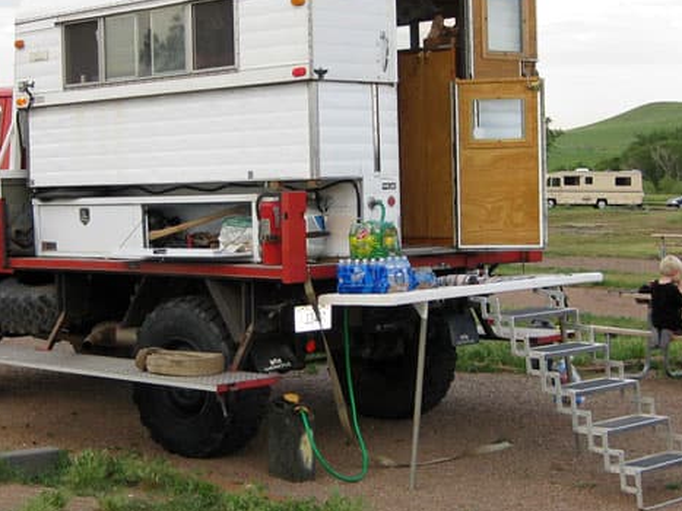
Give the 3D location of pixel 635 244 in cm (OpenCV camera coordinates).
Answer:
(799, -30, 3488)

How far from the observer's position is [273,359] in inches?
356

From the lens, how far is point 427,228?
9.90m

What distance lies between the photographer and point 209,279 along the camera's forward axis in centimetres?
918

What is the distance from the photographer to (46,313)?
10.7m

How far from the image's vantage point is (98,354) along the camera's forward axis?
10.8 m

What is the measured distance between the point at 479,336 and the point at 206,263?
2.02m

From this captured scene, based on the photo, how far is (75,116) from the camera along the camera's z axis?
10488 mm

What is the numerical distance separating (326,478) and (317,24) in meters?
3.05

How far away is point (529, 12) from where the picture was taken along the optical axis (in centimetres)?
999

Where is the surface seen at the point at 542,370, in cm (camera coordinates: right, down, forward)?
(134, 76, 857)

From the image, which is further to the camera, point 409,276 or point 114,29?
point 114,29

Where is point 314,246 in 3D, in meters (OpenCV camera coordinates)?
(-0.18, -0.07, 9.09)

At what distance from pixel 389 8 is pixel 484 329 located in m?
2.40

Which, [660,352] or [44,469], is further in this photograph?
[660,352]

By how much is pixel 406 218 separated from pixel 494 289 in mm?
1604

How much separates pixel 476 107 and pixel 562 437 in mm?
2571

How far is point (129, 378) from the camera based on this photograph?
9056mm

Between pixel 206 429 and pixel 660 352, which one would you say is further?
pixel 660 352

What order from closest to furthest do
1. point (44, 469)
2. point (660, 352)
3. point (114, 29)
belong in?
1. point (44, 469)
2. point (114, 29)
3. point (660, 352)

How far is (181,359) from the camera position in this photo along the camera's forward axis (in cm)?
888

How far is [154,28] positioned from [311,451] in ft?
11.1

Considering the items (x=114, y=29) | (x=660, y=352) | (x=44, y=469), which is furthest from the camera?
(x=660, y=352)
